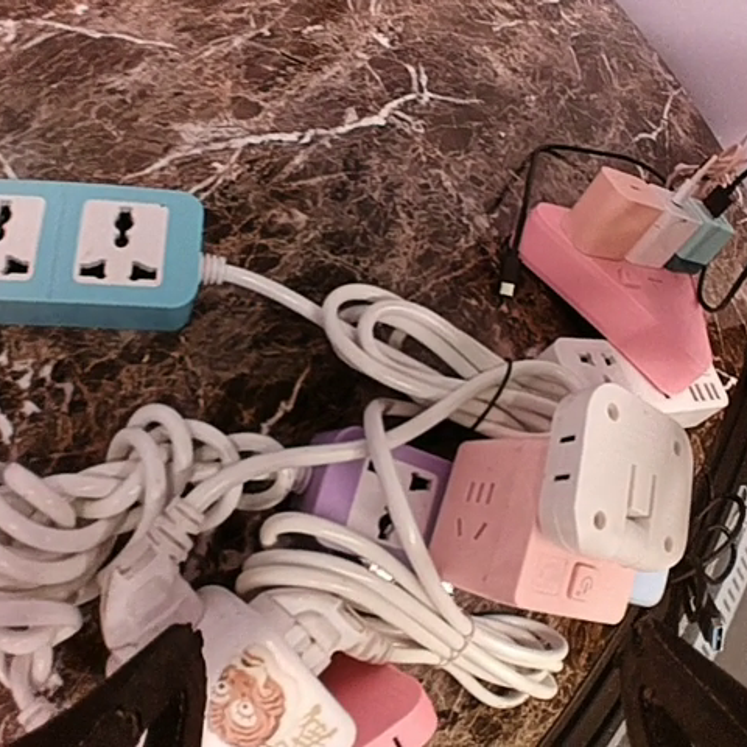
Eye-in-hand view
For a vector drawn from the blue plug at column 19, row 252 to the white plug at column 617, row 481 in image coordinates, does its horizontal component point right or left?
right
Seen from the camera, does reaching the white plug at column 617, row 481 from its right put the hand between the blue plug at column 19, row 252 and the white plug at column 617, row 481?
no
